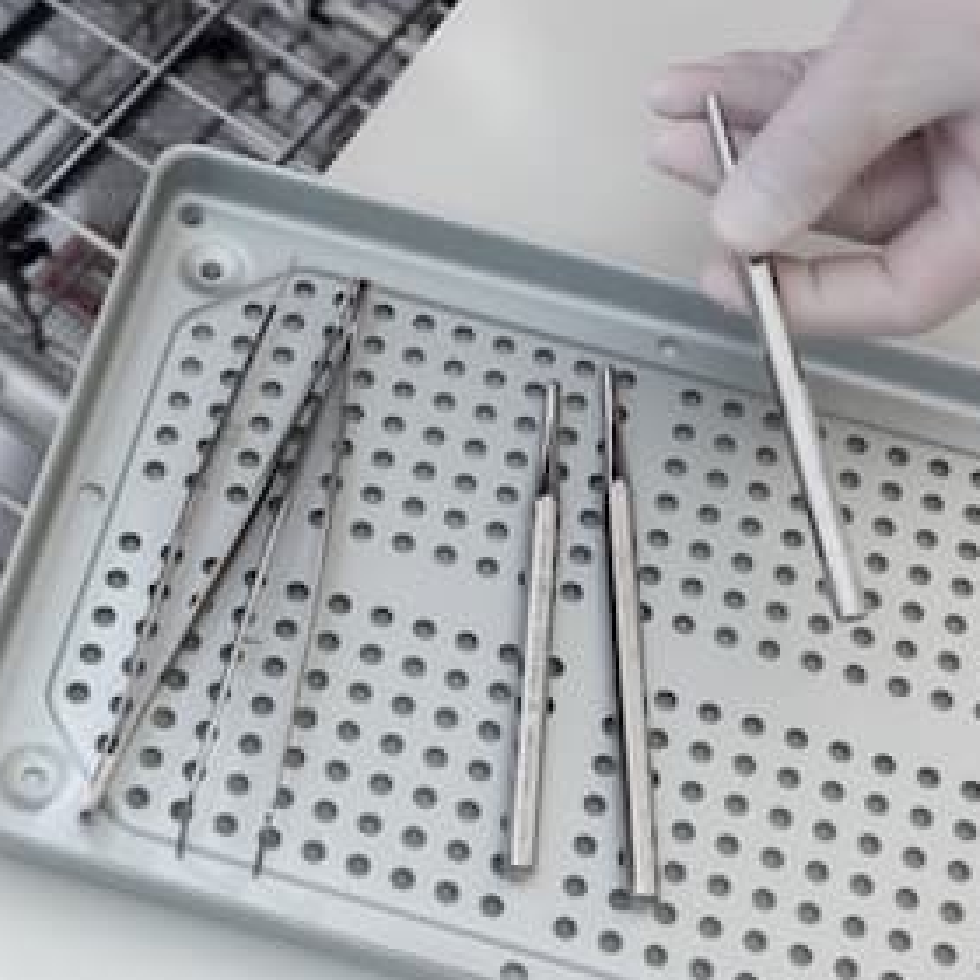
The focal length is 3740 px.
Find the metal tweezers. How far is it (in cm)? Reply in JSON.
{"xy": [229, 551], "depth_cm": 89.7}
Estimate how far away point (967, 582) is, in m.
0.908
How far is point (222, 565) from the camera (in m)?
0.895
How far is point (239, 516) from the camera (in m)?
0.904
